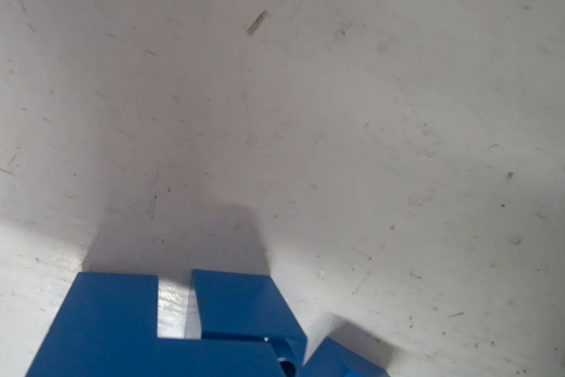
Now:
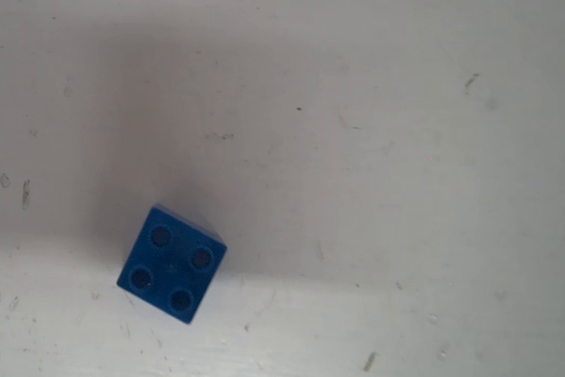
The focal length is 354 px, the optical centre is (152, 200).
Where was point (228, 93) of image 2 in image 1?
out of view
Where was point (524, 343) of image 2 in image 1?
[434, 42]
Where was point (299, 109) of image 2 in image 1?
out of view
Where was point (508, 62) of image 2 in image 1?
out of view
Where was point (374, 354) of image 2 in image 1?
[264, 12]
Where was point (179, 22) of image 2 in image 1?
out of view
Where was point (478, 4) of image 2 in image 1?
out of view
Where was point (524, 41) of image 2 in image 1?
out of view
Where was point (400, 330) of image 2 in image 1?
out of view
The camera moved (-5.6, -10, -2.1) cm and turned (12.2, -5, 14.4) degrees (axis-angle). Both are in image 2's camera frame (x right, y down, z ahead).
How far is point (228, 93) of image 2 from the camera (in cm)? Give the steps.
Match in image 1: out of view, so can't triangulate
Depth by eye ≈ 14.4 cm
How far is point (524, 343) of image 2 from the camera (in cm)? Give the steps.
Match in image 1: (434, 42)
Lens distortion: small, but non-square pixels can throw off triangulation
Depth by eye ≈ 14.1 cm
